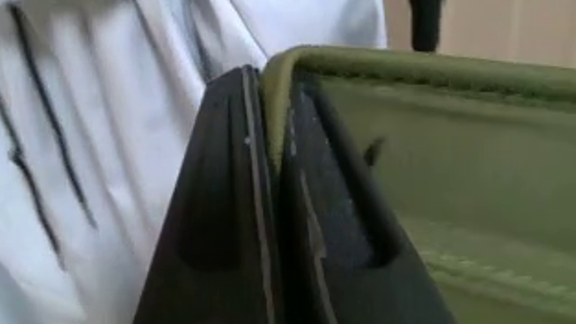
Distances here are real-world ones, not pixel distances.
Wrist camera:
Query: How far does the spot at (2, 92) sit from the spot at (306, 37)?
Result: That's roughly 0.216 m.
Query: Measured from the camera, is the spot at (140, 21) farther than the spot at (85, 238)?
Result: No.
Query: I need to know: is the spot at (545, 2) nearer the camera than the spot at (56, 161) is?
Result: No.
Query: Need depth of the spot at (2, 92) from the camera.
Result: 0.356 m or so.
